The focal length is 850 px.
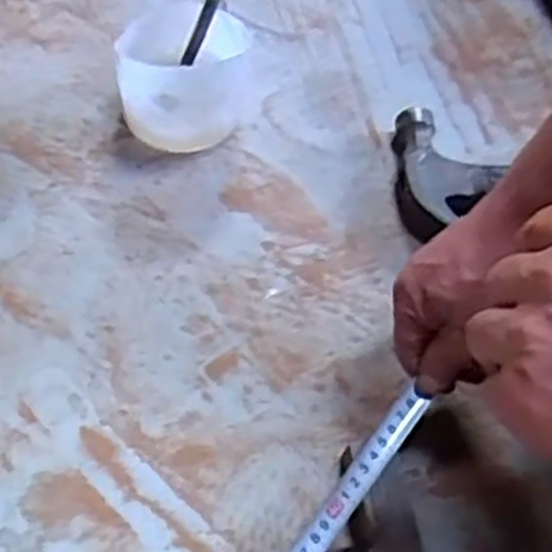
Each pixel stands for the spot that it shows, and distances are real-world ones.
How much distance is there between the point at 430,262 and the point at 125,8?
1.332ft

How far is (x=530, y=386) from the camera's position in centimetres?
28.1

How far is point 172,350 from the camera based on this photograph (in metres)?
0.596

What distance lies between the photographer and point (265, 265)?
2.095 feet

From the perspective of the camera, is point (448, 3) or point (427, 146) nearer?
point (427, 146)

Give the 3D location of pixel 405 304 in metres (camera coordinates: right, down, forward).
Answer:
(0.075, 0.017, 0.508)

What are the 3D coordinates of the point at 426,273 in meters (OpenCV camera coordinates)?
(0.084, 0.000, 0.494)

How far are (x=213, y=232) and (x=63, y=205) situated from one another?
0.383 ft

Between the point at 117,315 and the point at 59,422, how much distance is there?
9.0 cm

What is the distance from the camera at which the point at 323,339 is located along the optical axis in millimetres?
616

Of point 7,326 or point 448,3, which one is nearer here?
point 7,326

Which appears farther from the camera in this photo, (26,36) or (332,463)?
(26,36)

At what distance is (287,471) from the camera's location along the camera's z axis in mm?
563

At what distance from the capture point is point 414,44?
2.497 ft

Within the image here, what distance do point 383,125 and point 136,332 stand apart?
10.69 inches

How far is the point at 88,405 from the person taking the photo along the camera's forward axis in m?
0.567

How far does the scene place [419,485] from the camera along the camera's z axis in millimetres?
568

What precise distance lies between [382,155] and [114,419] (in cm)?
30.5

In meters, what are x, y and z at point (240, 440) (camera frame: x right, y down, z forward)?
(-0.024, 0.112, 0.570)

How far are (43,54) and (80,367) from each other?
29.1 centimetres

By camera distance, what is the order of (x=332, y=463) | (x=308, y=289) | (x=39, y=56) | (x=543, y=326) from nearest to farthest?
(x=543, y=326) → (x=332, y=463) → (x=308, y=289) → (x=39, y=56)

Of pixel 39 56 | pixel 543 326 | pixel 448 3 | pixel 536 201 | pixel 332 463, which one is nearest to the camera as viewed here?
pixel 543 326

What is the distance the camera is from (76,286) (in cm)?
61.3
